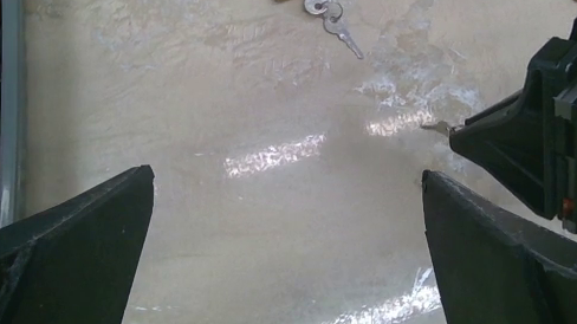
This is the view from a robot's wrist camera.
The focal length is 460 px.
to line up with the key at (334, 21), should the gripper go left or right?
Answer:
right
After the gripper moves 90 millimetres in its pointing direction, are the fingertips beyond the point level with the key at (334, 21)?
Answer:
No
